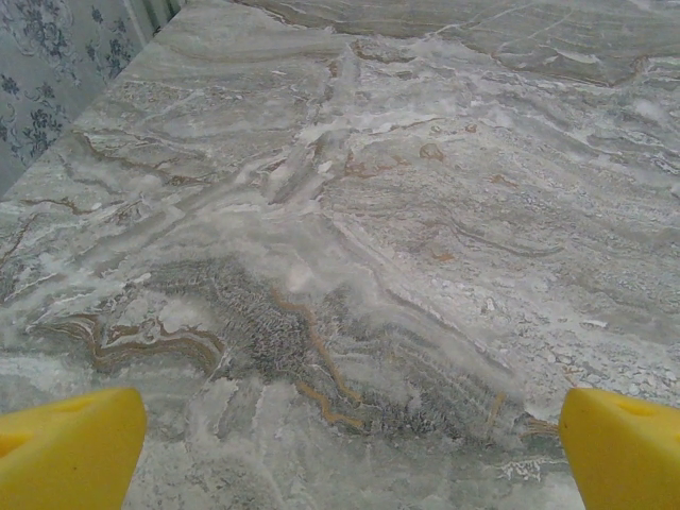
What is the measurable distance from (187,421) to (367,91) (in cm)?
22.5

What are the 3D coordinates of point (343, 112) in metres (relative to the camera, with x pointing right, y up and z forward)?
(-0.001, 0.092, 0.266)

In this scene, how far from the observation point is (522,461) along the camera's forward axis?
0.449 ft

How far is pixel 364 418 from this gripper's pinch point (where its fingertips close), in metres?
0.060

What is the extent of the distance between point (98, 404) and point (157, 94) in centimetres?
26.9

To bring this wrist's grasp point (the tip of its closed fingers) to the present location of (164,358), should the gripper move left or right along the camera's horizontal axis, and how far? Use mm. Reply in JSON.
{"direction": "left", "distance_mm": 74}

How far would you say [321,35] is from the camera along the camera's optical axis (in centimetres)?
33.4

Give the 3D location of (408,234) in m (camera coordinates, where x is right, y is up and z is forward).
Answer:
(0.030, 0.010, 0.200)

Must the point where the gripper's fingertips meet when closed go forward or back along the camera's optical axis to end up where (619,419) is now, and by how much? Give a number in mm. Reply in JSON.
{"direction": "back", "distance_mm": 19}

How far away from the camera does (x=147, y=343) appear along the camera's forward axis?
0.170m

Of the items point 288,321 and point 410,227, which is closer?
point 288,321

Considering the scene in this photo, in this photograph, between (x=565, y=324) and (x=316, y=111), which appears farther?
(x=316, y=111)

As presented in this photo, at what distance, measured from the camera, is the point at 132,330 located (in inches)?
6.88

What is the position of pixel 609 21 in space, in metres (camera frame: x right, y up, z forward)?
(0.209, 0.185, 0.325)

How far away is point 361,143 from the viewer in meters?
0.245

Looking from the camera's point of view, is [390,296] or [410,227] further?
[410,227]

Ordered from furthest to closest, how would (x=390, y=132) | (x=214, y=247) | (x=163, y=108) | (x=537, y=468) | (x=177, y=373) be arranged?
1. (x=163, y=108)
2. (x=390, y=132)
3. (x=214, y=247)
4. (x=177, y=373)
5. (x=537, y=468)

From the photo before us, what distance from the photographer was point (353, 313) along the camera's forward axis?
175mm

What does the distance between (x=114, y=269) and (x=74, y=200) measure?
0.205 feet

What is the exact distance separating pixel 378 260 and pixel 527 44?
0.234 metres

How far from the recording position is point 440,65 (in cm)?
29.6

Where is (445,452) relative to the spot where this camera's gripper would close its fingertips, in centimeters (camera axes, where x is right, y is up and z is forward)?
(3.3, -3.1, 4.7)

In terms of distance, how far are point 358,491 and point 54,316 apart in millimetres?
148

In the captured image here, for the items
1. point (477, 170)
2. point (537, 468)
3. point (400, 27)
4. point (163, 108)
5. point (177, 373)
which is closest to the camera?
point (537, 468)

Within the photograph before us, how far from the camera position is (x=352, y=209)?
212mm

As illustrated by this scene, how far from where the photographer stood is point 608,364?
156 millimetres

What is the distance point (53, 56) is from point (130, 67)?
0.061 m
